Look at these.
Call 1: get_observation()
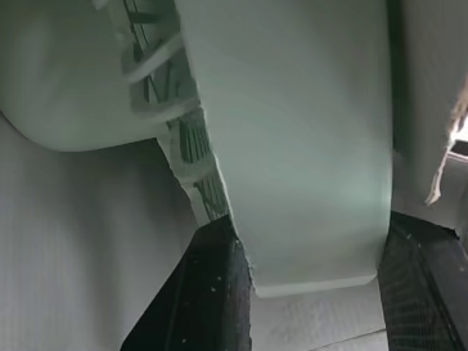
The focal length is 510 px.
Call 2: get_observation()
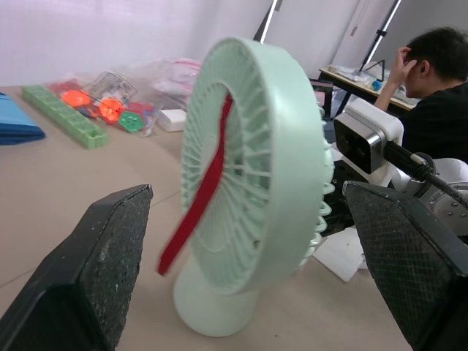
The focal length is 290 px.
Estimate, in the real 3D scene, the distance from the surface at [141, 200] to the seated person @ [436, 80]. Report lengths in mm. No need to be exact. ~1155 millimetres.
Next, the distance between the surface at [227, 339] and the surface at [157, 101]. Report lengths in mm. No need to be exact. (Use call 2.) ~449 millimetres.
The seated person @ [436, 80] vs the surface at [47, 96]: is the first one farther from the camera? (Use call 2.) Yes.
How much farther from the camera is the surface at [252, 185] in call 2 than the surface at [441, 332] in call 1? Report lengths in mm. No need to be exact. 65 millimetres.
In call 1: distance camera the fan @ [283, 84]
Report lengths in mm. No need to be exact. ~67 millimetres.
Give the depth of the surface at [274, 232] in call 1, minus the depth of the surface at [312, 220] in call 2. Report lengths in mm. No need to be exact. -39 millimetres.
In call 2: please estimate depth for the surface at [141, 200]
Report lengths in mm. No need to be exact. ~90 millimetres.
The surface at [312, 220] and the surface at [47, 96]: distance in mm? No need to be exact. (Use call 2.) ~512 millimetres.
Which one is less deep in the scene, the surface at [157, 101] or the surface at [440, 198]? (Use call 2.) The surface at [440, 198].
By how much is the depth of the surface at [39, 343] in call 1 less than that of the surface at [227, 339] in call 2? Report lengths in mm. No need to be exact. 139 millimetres.
